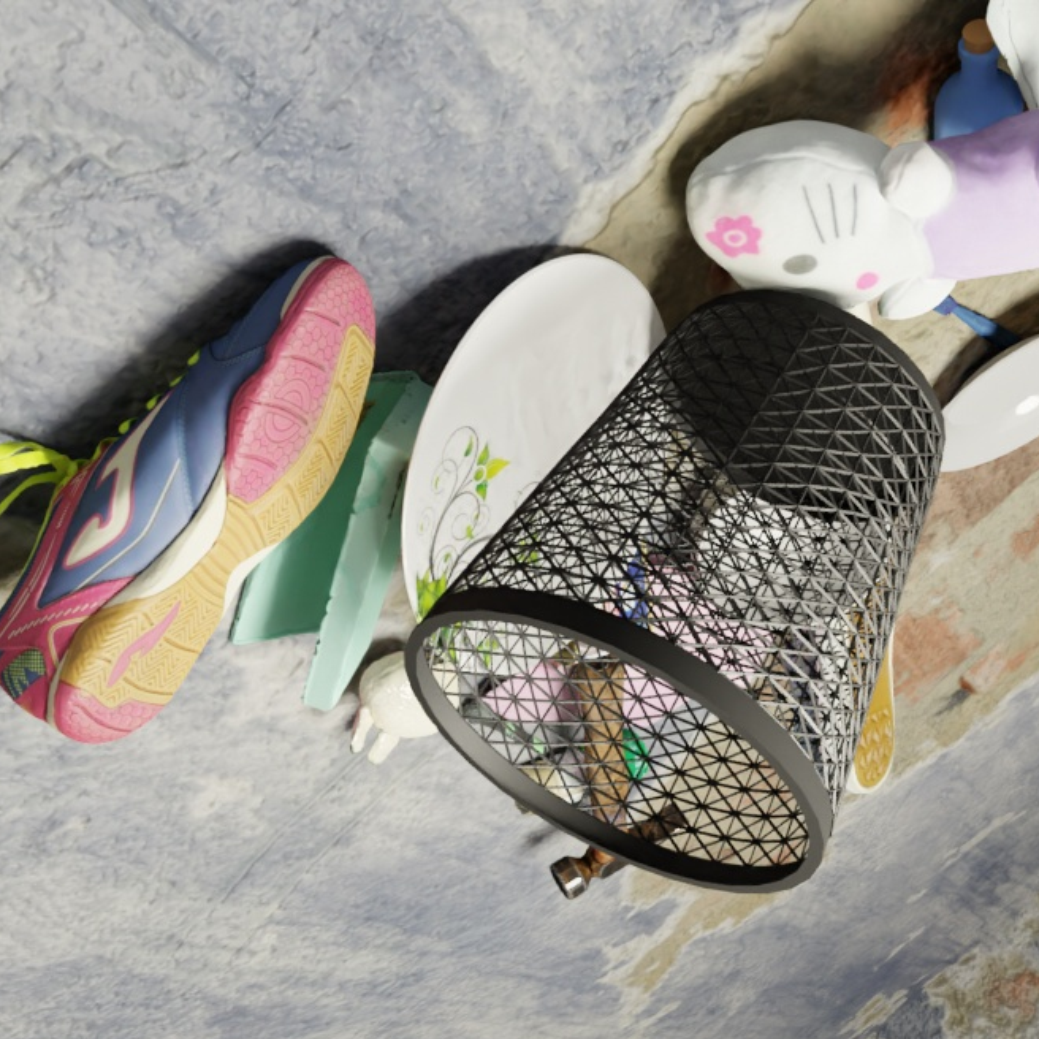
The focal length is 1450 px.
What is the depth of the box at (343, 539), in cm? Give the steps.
Opposite edges: (405, 370), (257, 643)
Actual span ≈ 16.3 cm
Span in pixels = √((405 - 257)² + (643 - 370)²) = 311 px
Depth = focal length × actual span / span in pixels = 1450 × 16.3 / 311 = 76.0 cm
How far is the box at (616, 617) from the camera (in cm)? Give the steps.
Opposite edges: (438, 604), (733, 570)
Actual span ≈ 21.3 cm
Span in pixels = √((733 - 438)² + (604 - 570)²) = 297 px
Depth = focal length × actual span / span in pixels = 1450 × 21.3 / 297 = 104.0 cm
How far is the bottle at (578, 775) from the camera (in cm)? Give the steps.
Opposite edges: (518, 768), (653, 768)
Actual span ≈ 10.5 cm
Span in pixels = 653 - 518 = 135 px
Depth = focal length × actual span / span in pixels = 1450 × 10.5 / 135 = 112.8 cm
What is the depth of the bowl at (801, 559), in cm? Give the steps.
Opposite edges: (696, 528), (883, 578)
Actual span ≈ 13.0 cm
Span in pixels = √((883 - 696)² + (578 - 528)²) = 194 px
Depth = focal length × actual span / span in pixels = 1450 × 13.0 / 194 = 97.2 cm
